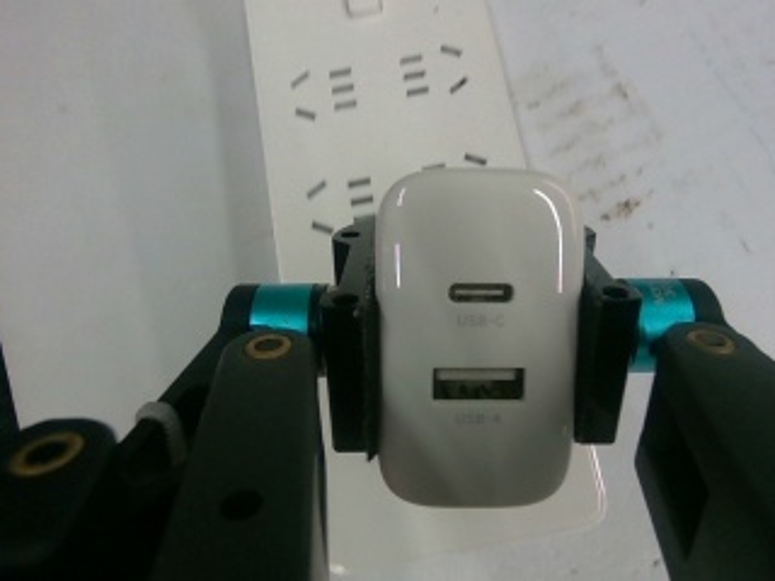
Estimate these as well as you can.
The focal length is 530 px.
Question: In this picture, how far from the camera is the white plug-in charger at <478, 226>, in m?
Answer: I'd say 0.091 metres.

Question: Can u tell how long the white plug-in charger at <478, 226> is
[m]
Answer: It's about 0.060 metres long.

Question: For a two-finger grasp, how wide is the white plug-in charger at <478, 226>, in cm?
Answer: It's about 3.4 centimetres across.

